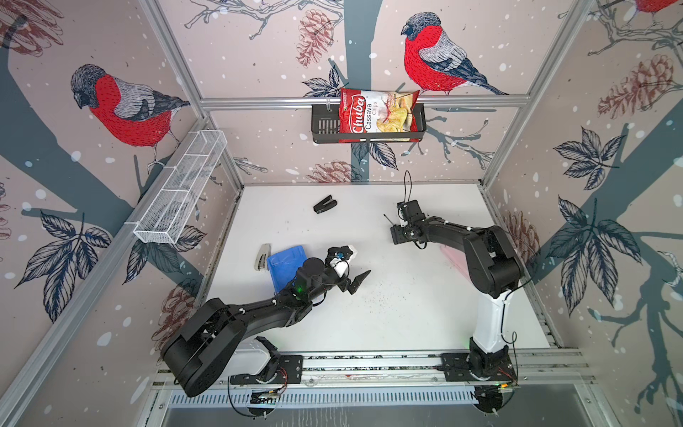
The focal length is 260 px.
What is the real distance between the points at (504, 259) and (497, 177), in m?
0.77
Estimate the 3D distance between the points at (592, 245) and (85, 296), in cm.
122.9
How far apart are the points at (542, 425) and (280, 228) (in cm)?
100.8
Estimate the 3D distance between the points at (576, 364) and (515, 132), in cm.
81.1
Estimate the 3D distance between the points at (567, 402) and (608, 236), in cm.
46.7
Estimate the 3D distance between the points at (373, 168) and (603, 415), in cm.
107.4
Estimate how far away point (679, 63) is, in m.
0.52
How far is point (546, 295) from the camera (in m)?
0.90
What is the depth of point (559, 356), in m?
0.78
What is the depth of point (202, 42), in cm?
81.0
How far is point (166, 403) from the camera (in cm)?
70.4
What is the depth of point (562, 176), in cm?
80.0
